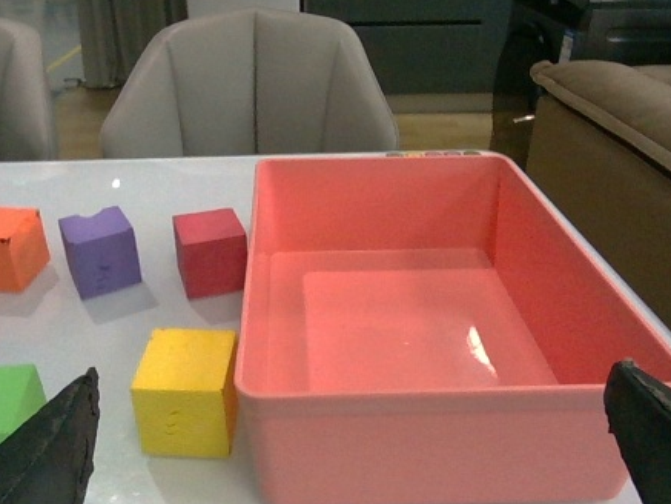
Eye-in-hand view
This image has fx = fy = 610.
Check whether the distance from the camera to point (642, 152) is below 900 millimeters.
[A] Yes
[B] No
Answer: [B]
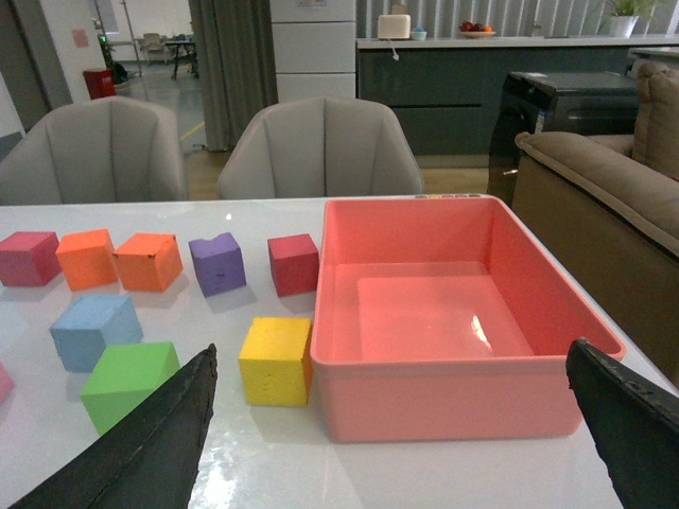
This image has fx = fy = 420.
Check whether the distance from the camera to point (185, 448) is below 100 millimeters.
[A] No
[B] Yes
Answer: [B]
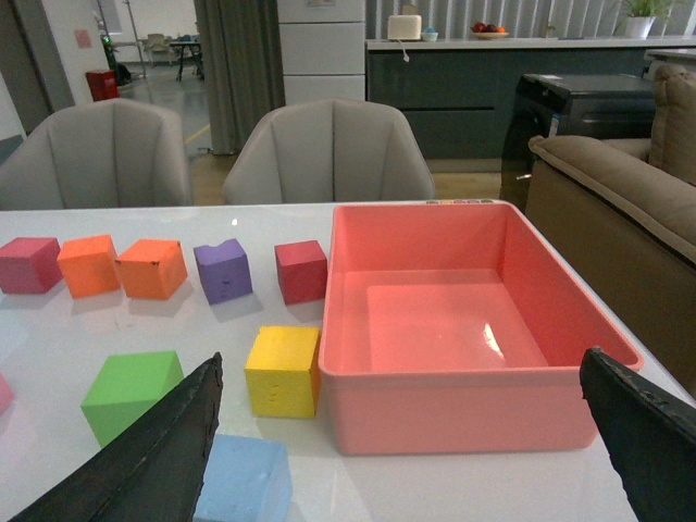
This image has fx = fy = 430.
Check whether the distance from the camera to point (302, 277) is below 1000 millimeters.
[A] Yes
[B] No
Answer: [A]
